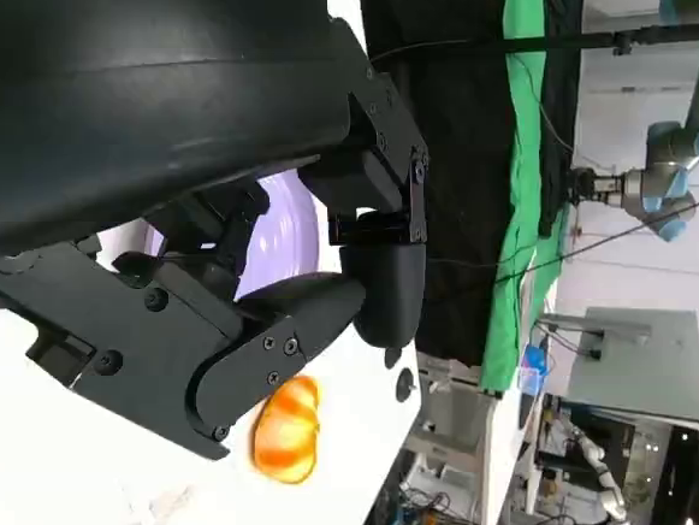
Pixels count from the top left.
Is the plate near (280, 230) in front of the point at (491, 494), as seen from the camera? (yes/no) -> Yes
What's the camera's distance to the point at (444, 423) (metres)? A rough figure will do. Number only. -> 2.91
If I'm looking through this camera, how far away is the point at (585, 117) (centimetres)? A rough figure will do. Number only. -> 178
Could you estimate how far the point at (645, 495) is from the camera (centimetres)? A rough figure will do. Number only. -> 488
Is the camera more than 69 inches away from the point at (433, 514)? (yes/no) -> Yes
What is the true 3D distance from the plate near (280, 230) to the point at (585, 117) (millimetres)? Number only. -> 1733
